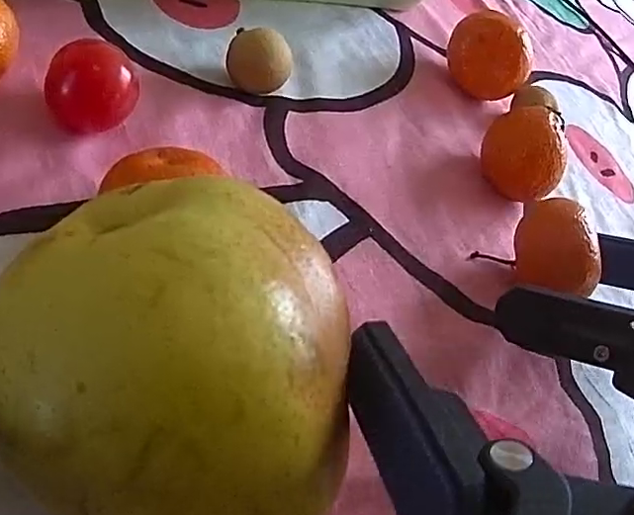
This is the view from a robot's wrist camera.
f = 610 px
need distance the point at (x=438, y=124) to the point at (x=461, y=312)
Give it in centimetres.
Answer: 10.0
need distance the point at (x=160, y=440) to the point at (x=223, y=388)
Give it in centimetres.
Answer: 1.1
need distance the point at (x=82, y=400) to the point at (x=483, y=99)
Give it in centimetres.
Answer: 25.8
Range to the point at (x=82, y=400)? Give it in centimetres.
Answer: 7.8
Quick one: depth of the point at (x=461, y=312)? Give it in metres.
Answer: 0.199
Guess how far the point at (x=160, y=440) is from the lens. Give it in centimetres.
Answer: 7.9
